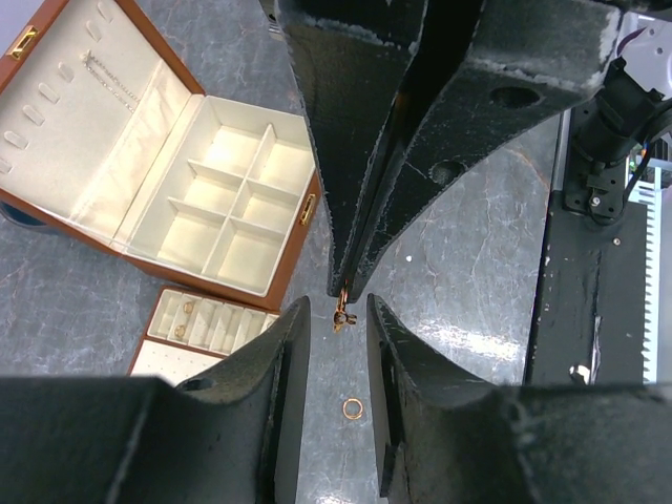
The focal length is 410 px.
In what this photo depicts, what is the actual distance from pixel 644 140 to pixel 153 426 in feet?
1.790

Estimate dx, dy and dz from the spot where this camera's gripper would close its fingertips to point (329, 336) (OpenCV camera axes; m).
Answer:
(-0.013, 0.074, 0.314)

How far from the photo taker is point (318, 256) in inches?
19.60

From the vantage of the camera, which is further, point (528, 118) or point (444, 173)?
point (444, 173)

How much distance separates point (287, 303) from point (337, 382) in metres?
0.105

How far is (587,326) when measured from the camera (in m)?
0.455

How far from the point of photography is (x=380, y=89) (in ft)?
0.242

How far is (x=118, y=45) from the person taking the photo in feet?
1.375

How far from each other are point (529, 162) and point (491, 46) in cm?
53.2

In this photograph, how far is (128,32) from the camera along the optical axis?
1.405ft

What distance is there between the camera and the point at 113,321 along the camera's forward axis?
47.8 centimetres

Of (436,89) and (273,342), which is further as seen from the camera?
(273,342)

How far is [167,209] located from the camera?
496 millimetres

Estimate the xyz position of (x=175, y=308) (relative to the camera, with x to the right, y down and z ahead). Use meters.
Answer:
(-0.189, 0.062, 0.467)

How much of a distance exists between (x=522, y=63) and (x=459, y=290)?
0.437m

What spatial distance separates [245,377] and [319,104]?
56mm

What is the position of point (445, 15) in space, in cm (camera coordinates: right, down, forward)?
(1.7, -4.0, 6.9)

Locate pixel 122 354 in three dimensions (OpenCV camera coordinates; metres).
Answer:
(-0.249, 0.114, 0.464)

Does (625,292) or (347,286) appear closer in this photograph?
(347,286)

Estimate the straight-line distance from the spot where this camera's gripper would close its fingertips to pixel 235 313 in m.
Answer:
0.335

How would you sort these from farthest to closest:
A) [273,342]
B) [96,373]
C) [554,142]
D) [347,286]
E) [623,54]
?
1. [554,142]
2. [96,373]
3. [623,54]
4. [347,286]
5. [273,342]

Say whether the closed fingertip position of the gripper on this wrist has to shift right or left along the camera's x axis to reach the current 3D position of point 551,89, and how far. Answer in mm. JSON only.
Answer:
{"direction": "right", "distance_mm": 34}

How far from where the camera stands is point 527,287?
476 mm

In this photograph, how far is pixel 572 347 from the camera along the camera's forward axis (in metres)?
0.448

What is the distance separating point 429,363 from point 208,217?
0.460 m

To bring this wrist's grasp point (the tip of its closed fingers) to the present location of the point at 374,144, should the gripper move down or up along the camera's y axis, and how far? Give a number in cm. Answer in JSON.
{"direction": "up", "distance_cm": 4.3}

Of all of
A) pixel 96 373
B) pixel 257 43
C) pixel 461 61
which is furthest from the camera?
pixel 257 43
